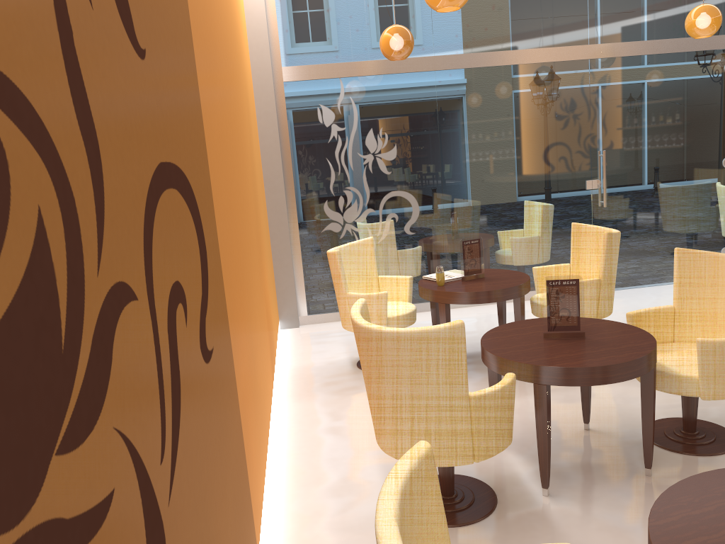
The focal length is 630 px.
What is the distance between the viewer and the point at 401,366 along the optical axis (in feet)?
8.70

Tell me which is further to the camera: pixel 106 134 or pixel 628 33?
pixel 628 33

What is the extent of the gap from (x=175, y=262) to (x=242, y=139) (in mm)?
2705

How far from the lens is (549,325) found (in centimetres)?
330

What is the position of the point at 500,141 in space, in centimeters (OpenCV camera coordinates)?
(144, -137, 658)

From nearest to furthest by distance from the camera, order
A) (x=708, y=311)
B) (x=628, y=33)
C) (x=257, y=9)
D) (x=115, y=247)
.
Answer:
1. (x=115, y=247)
2. (x=708, y=311)
3. (x=257, y=9)
4. (x=628, y=33)

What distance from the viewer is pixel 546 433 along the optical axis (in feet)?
9.80

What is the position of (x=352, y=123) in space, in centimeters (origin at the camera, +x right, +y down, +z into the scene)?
(-10, -151, 639)

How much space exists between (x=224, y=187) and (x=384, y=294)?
2.23m

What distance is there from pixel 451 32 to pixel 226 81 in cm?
361

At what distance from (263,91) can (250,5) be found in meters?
0.80

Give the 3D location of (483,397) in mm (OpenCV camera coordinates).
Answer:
(514, 532, 2674)

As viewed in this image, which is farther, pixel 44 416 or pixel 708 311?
pixel 708 311

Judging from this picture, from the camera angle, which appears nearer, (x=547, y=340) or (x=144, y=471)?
(x=144, y=471)

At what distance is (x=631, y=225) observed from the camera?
6.90m

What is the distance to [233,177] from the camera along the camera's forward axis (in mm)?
3233

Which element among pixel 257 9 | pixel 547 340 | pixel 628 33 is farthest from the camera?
pixel 628 33

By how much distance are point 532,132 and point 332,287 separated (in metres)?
2.66

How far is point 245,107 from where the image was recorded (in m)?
4.71

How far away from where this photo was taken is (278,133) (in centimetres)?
624

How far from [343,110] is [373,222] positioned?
46.4 inches

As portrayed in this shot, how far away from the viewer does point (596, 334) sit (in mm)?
3317

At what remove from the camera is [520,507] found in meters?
3.00
